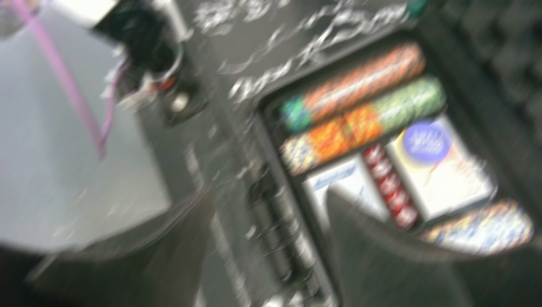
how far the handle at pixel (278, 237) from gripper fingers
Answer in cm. 19.3 cm.
